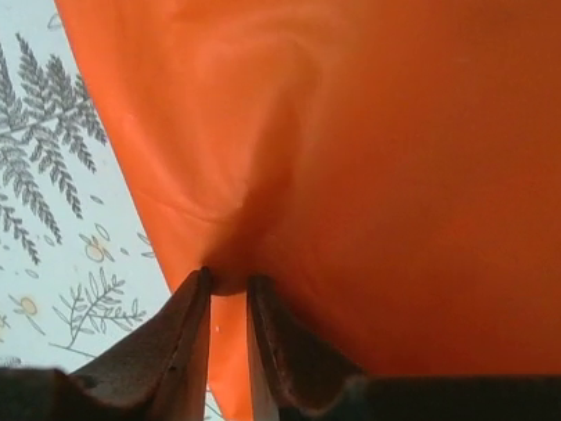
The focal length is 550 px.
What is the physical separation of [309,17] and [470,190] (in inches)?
1.95

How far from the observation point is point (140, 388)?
0.231ft

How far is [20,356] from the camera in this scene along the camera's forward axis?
0.238 metres

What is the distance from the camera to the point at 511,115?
0.360 ft

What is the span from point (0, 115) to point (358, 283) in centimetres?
13.3

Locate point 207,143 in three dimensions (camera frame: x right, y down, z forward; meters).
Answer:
(-0.018, -0.017, 0.135)

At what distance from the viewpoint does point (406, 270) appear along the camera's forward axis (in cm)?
13.0

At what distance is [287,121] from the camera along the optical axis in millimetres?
124

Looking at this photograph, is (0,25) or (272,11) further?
(0,25)

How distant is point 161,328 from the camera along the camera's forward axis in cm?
10.0

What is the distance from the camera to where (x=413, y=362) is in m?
0.140

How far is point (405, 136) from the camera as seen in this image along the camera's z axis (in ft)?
0.386

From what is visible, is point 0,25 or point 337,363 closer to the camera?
point 337,363

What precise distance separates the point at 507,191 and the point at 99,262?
0.134 m

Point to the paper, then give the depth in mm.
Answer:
[412,94], 114 mm

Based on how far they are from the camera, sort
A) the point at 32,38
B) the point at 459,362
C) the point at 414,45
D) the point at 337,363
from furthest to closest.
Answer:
the point at 32,38 → the point at 459,362 → the point at 414,45 → the point at 337,363

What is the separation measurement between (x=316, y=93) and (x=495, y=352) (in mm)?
74

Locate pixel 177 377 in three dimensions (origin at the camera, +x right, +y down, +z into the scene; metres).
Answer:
(-0.015, 0.024, 0.077)
